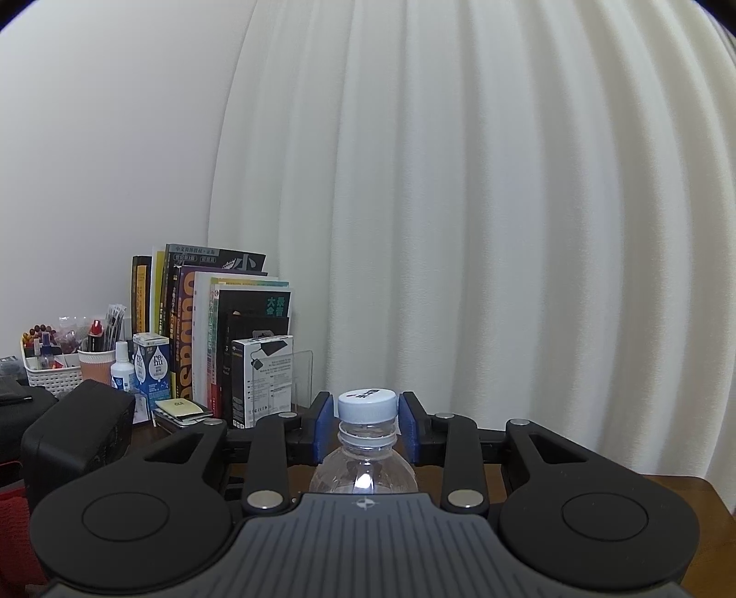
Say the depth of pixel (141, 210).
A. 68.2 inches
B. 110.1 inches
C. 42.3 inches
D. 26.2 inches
D
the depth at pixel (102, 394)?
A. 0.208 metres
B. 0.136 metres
B
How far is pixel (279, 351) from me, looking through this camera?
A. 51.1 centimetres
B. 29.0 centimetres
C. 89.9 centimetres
A
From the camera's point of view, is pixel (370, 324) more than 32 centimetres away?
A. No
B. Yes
B
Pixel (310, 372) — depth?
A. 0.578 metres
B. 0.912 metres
A
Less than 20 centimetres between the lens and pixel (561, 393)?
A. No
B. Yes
A
